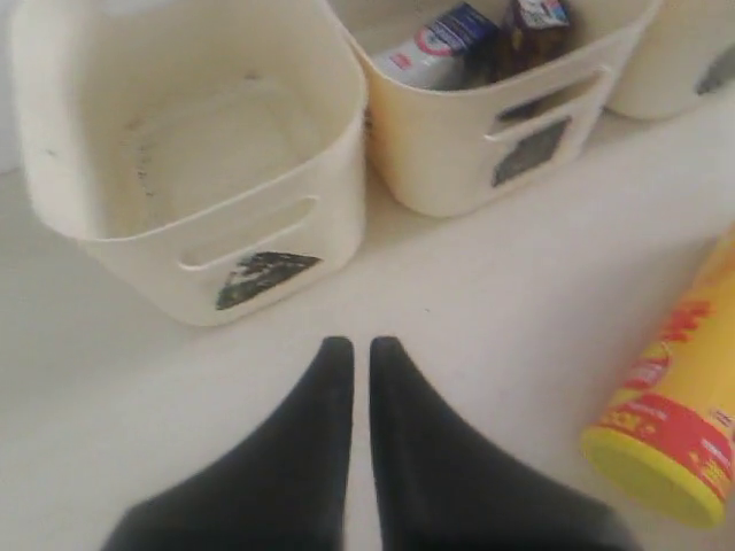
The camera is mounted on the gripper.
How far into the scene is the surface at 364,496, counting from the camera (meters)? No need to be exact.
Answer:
About 0.33 meters.
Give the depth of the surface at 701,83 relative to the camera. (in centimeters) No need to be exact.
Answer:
Close to 41 centimeters.
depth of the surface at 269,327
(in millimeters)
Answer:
Its depth is about 393 millimeters.
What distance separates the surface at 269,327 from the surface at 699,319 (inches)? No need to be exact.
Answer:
Roughly 10 inches in a straight line.
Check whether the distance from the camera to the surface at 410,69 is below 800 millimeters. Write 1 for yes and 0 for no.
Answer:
1
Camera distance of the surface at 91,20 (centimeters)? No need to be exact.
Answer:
The surface at 91,20 sits about 41 centimeters away.
